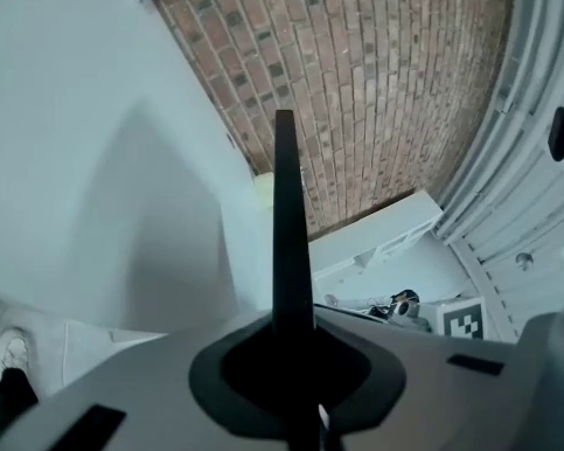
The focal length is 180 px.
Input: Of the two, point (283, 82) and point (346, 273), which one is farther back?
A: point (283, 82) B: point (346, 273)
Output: B
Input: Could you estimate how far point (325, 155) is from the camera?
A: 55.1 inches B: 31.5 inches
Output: B
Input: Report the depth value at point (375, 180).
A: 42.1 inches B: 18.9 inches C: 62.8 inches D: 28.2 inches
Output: A
